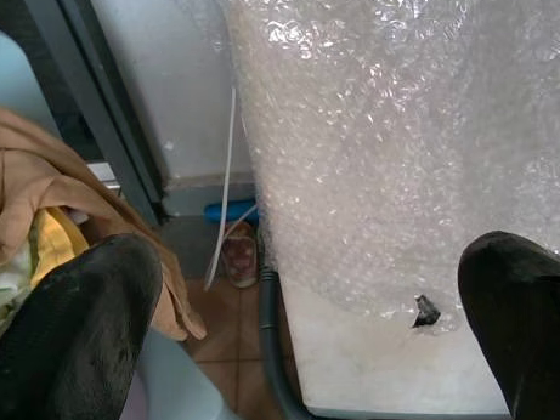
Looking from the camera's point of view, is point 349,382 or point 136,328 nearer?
point 136,328

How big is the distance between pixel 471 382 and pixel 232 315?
18.81 inches

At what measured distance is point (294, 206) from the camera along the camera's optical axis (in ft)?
1.210

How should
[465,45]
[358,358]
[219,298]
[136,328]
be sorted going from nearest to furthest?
[136,328], [465,45], [358,358], [219,298]

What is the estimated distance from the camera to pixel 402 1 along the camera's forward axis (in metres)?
0.249

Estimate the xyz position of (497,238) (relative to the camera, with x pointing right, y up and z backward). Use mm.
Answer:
(42, -6, -96)

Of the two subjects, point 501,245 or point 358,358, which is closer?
point 501,245

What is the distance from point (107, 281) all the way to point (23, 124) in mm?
397

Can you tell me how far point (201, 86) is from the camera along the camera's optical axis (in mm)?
959

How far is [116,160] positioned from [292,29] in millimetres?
831

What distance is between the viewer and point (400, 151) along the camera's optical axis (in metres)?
0.306

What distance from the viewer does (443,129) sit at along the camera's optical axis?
0.957 feet

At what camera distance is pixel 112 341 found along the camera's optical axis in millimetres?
77

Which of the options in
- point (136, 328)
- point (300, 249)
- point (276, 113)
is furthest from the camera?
point (300, 249)

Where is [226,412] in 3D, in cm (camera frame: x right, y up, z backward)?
(-7.0, -26.5, -64.3)

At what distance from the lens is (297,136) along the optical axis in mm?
322

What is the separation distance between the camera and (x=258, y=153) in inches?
14.04

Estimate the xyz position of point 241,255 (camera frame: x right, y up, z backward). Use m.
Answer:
(-0.078, -0.093, -1.012)

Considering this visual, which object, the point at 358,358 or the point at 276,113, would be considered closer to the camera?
the point at 276,113

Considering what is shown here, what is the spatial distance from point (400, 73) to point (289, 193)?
0.402 feet

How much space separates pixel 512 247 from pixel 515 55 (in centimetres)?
20.8

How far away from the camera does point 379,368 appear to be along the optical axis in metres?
0.651
